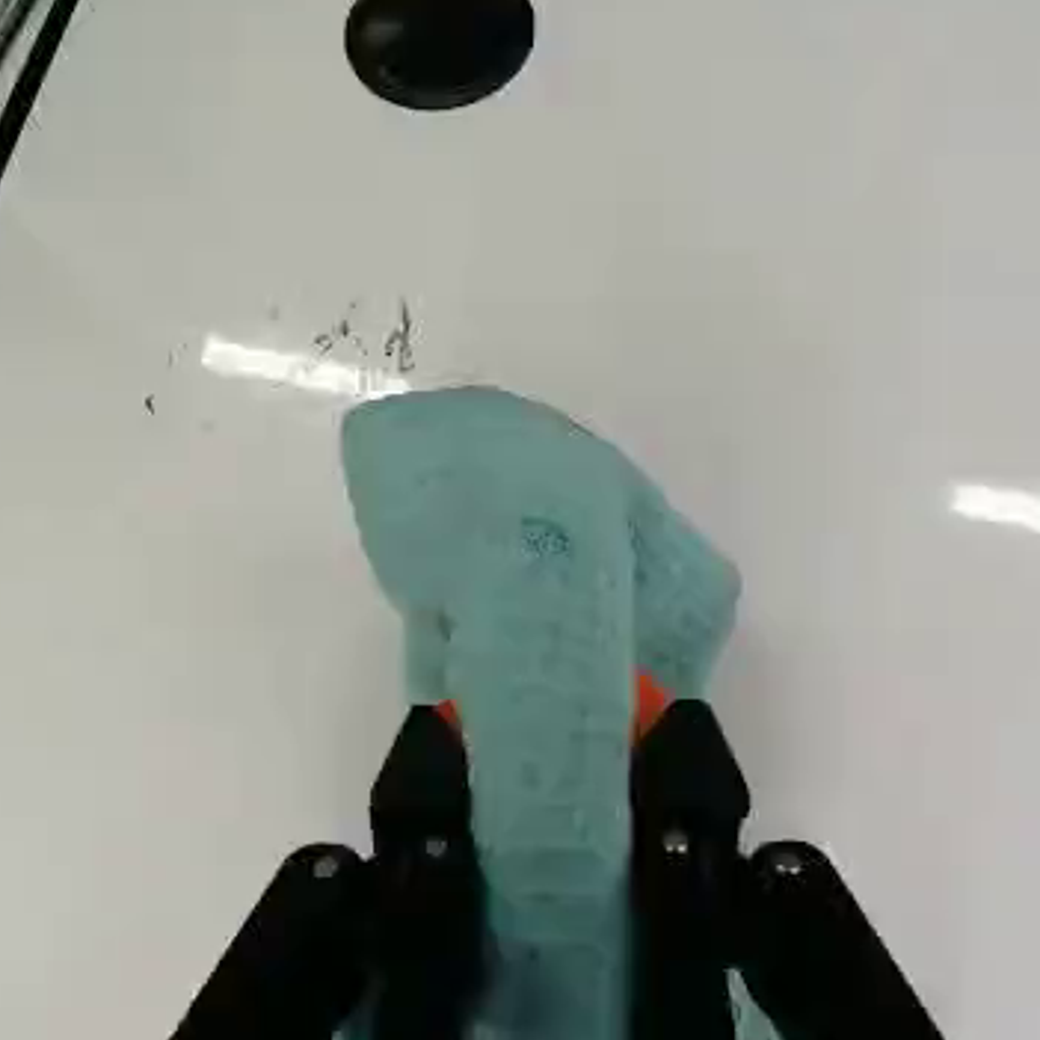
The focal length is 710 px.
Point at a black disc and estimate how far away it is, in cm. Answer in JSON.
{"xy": [437, 37], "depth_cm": 32.8}
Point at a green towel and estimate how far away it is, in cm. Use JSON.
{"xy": [540, 567], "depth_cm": 12.0}
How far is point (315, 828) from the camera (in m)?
0.257
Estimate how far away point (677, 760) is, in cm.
11.9
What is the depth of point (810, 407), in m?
0.282
